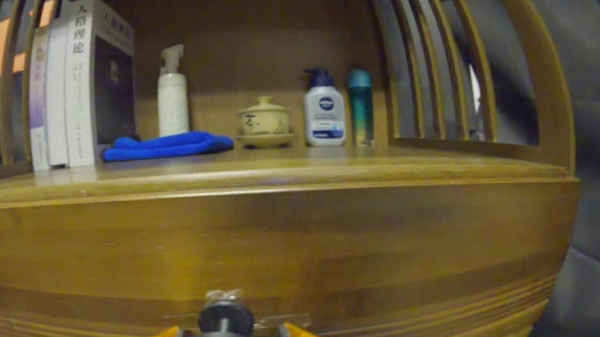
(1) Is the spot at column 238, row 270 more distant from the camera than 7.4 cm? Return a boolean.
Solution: true
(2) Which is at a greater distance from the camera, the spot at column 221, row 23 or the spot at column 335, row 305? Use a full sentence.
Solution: Of the spot at column 221, row 23 and the spot at column 335, row 305, the one farther from the camera is the spot at column 221, row 23.
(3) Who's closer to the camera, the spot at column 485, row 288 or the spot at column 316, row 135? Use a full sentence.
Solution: The nearer to the camera, of the spot at column 485, row 288 and the spot at column 316, row 135, is the spot at column 485, row 288.
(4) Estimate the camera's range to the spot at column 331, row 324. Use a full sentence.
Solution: From the look of it, the spot at column 331, row 324 is 13.5 cm from the camera.
